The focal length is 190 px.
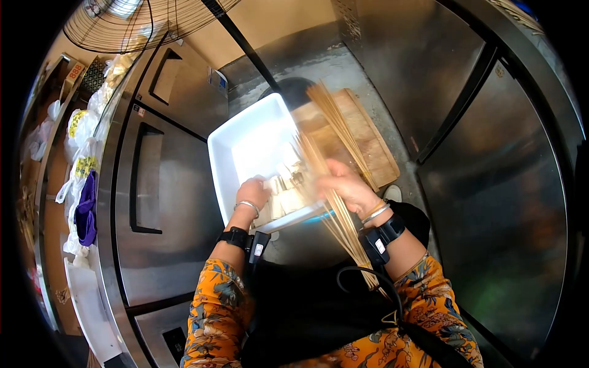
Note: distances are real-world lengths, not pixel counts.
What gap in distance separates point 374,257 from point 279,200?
268mm

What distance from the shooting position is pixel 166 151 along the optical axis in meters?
0.475

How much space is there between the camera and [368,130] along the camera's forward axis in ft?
1.651

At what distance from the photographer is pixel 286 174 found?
44.2cm

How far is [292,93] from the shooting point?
40.44 inches

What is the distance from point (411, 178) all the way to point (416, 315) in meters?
0.721

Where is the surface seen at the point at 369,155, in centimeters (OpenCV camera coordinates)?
(18.5, -9.1, 49.0)

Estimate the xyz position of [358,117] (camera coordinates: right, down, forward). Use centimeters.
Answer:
(16.8, -21.0, 51.6)

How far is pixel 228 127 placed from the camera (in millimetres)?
526

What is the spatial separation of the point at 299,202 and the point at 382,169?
9.35 inches

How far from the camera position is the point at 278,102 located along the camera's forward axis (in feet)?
1.603

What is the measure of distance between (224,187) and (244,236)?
235mm

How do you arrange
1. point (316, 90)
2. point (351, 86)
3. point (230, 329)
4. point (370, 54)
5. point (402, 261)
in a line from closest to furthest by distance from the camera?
point (230, 329) → point (402, 261) → point (316, 90) → point (370, 54) → point (351, 86)

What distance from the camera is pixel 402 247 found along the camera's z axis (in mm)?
280

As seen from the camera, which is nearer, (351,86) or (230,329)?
(230,329)

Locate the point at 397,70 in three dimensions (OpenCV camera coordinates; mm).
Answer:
(336, -417, 505)

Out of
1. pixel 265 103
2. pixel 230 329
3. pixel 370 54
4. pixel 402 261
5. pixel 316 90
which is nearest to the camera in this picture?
pixel 230 329

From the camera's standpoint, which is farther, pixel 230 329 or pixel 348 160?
pixel 348 160

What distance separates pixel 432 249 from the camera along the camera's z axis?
707mm

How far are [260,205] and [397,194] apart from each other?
2.004 feet

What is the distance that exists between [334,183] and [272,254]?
71.6cm

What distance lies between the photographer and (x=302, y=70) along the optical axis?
3.666 ft
